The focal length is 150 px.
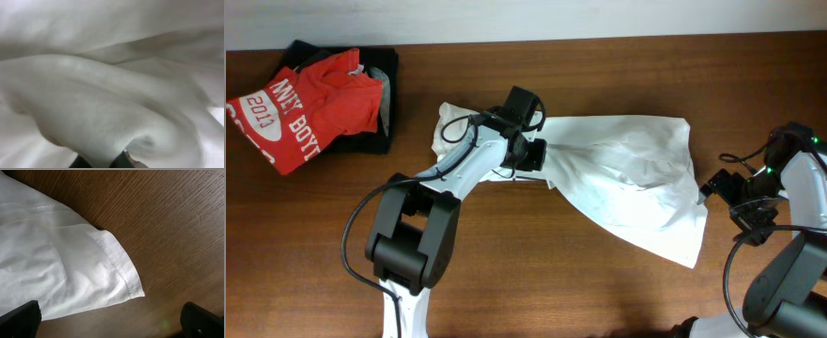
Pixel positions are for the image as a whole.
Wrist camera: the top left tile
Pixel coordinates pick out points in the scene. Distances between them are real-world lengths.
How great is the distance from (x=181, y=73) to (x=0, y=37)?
0.480 ft

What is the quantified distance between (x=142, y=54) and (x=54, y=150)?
108 millimetres

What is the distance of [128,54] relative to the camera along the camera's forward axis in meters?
0.127

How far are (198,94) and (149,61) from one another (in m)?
0.060

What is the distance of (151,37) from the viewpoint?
0.131 meters

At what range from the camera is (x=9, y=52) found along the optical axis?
0.103 meters

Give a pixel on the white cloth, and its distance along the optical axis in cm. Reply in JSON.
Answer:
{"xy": [103, 93], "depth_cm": 12.3}

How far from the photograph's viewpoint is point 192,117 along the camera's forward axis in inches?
5.95

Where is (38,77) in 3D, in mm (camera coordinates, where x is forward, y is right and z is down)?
(111, -56, -5)

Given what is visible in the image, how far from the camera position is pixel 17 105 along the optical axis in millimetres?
108

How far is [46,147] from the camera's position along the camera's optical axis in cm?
11.9

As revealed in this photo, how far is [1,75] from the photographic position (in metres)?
0.103

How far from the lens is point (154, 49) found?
0.133 meters

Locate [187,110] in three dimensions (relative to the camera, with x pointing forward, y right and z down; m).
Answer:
(0.148, 0.072, 0.026)

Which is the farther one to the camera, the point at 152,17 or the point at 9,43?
the point at 152,17

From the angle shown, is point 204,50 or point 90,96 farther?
point 204,50

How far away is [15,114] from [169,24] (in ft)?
0.477

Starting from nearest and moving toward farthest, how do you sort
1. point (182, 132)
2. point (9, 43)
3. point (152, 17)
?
1. point (9, 43)
2. point (152, 17)
3. point (182, 132)
